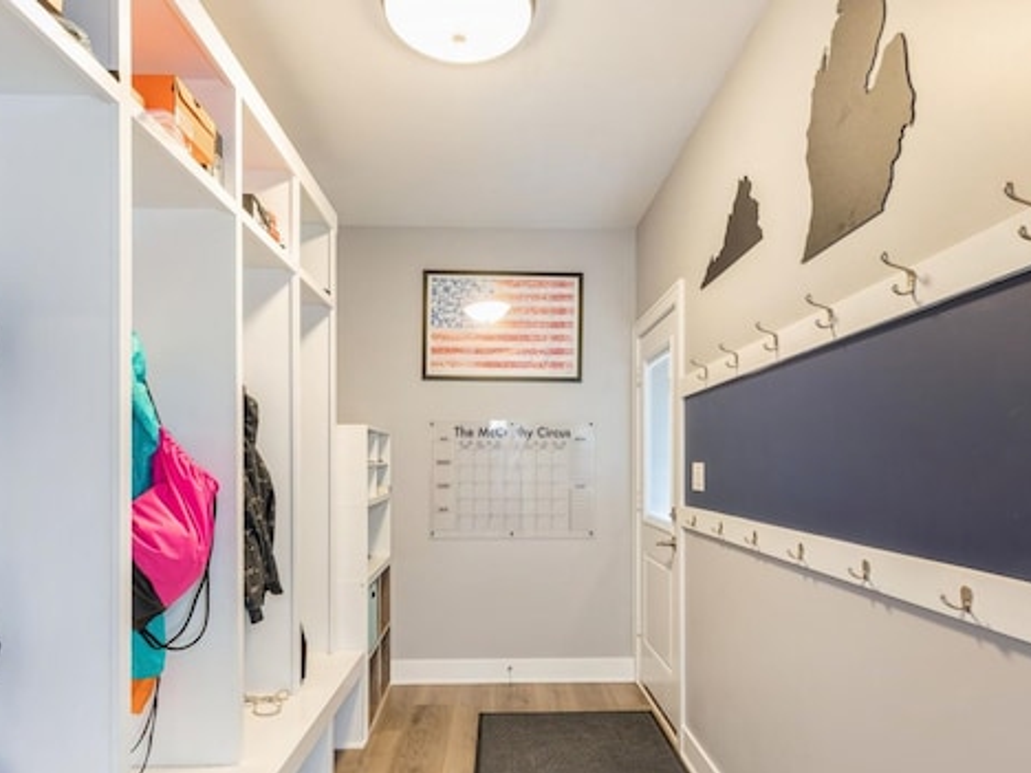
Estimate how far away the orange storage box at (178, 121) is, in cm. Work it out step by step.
Opposite edges: (133, 74), (219, 161)
Real size ≈ 28.0 cm
Size in the image = √((219 − 133)² + (161 − 74)²) = 122 px
Focal length ≈ 620 px
Distance = focal length × real size / size in the image = 620 × 28.0 / 122 = 142.3 cm
